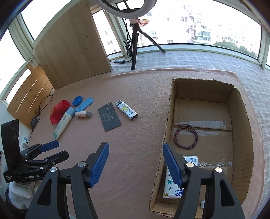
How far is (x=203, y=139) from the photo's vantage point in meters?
0.181

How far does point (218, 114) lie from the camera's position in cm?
19.2

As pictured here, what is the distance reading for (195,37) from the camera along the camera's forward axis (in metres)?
0.341

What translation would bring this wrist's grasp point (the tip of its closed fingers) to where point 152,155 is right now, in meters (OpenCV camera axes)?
(0.034, 0.043, 0.074)

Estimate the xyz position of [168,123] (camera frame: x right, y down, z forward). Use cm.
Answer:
(5.9, 1.1, 17.9)

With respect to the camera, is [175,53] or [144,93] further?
[175,53]

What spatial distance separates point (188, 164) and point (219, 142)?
0.165 m

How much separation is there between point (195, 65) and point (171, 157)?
1.255 ft

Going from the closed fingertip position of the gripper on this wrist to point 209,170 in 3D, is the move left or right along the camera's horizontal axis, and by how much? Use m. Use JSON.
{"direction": "right", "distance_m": 0.065}

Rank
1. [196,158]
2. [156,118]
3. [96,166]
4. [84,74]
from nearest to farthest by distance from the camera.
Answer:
[96,166], [196,158], [156,118], [84,74]

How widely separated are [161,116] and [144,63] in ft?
0.919

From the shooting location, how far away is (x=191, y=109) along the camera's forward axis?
0.224 meters

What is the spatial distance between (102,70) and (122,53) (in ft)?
0.516

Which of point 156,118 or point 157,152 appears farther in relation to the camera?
point 156,118

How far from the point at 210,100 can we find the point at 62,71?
73.7 centimetres

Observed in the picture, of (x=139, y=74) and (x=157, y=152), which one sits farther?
(x=139, y=74)

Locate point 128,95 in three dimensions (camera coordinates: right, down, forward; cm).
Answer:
(-2.0, -6.5, 31.6)

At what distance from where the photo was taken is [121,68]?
42.9 cm

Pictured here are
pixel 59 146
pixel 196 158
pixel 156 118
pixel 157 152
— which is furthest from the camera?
pixel 59 146

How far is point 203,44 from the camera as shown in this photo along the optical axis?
0.354 metres

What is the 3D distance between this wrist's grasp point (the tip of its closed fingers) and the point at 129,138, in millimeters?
112

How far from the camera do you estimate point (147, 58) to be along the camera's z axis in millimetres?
426

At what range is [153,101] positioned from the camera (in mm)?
278

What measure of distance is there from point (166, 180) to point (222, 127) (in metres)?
0.172

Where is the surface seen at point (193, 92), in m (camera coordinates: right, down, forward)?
(0.141, -0.059, 0.219)

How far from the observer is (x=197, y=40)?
35.1 centimetres

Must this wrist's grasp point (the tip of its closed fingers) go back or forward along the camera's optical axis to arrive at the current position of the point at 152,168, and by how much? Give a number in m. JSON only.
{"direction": "forward", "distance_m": 0.059}
